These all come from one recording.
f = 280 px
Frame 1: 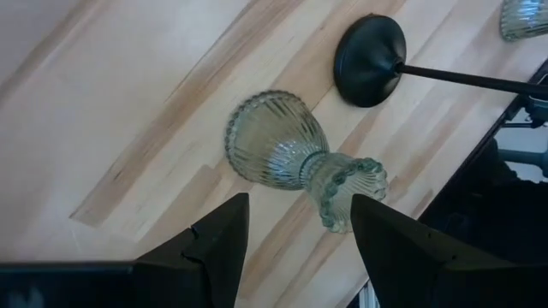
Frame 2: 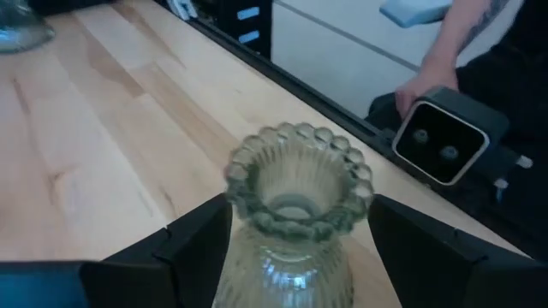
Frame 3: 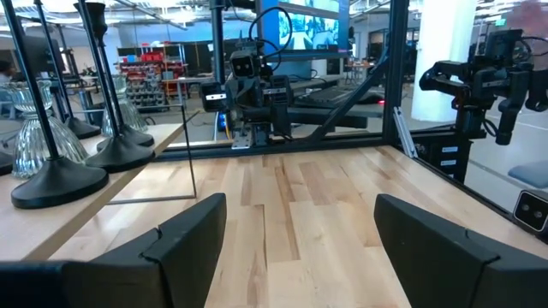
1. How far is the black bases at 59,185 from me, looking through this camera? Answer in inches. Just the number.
13.9
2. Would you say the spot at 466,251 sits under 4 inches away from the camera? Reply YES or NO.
YES.
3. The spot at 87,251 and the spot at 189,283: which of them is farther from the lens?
spot at 87,251
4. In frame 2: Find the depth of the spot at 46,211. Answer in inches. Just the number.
6.4
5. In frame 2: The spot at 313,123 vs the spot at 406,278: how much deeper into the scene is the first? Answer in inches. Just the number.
5.6
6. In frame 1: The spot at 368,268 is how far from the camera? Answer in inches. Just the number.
3.6
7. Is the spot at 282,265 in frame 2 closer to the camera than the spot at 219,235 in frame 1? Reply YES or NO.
NO.
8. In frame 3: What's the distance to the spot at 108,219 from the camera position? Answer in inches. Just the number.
14.9
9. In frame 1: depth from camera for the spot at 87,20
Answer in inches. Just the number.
5.0
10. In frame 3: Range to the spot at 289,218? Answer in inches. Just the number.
14.4
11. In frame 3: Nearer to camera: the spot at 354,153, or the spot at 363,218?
spot at 363,218
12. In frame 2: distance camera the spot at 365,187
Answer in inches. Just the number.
3.0
